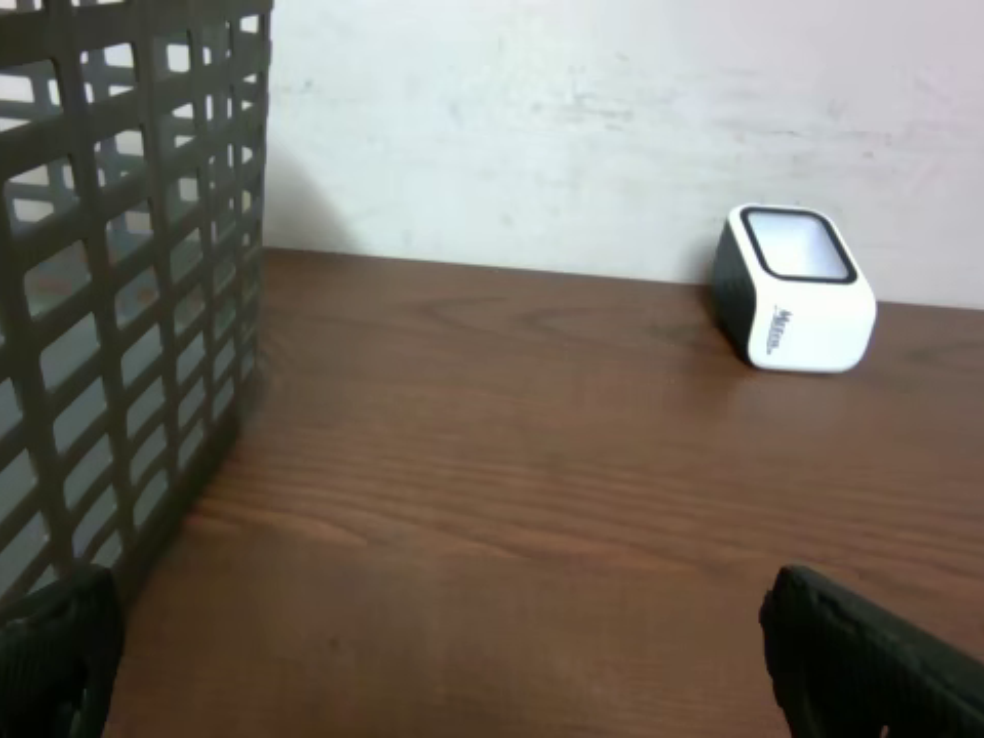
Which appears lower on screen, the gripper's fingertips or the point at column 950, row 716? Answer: the point at column 950, row 716
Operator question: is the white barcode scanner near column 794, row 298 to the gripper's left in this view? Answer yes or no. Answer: no
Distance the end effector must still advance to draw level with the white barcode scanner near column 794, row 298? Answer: around 36.5 centimetres
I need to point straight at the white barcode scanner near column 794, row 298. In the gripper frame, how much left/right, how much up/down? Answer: right: 24.7 centimetres; down: 8.6 centimetres
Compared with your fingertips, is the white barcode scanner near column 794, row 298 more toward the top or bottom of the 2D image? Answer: top
